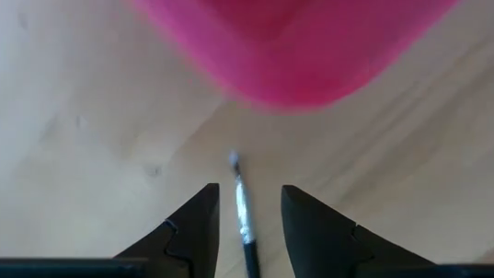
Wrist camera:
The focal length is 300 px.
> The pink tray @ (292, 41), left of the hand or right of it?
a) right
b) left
a
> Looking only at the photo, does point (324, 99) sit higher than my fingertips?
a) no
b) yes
b
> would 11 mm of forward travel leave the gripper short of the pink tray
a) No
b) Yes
b
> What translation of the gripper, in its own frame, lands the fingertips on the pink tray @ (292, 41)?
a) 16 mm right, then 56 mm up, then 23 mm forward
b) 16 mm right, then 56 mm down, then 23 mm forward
a
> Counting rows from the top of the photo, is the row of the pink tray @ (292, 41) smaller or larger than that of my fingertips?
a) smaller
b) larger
a
